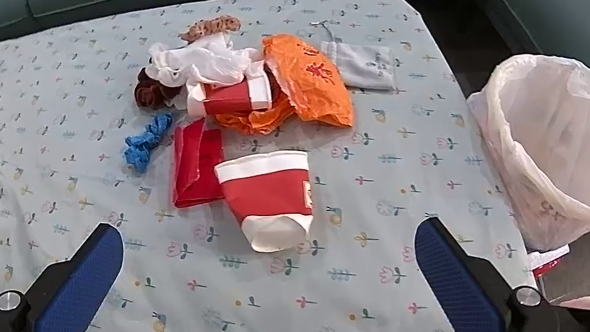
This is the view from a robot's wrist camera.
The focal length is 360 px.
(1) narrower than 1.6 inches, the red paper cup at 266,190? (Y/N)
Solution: N
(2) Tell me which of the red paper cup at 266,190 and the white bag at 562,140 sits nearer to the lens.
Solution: Between the red paper cup at 266,190 and the white bag at 562,140, the one closer to the camera is the red paper cup.
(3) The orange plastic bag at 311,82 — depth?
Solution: The z-distance from the camera to the orange plastic bag at 311,82 is 15.0 inches.
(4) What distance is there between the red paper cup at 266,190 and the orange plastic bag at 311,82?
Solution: As the crow flies, the red paper cup at 266,190 to the orange plastic bag at 311,82 is 5.2 inches.
